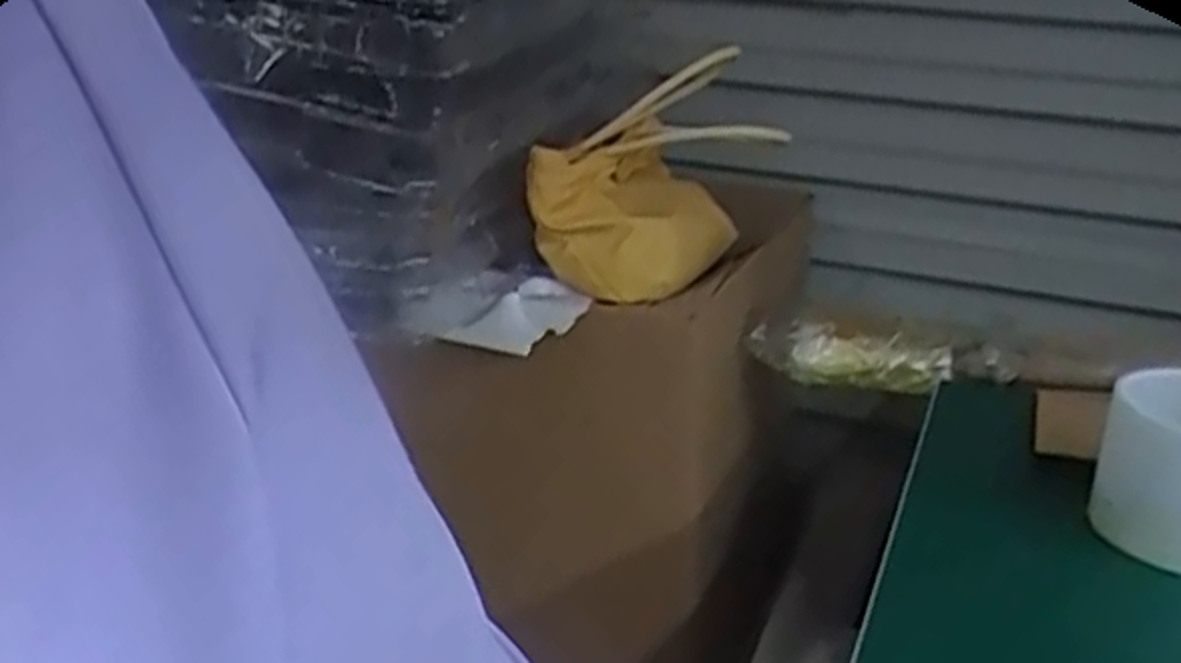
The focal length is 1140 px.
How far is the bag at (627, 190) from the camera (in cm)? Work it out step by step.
Opposite edges: (542, 258), (784, 130)
Real size ≈ 19.0 cm
Size in the image = √((784 - 542)² + (258 - 130)²) = 274 px
Distance from the camera = focal length · real size / size in the image = 1140 · 19.0 / 274 = 79.1 cm
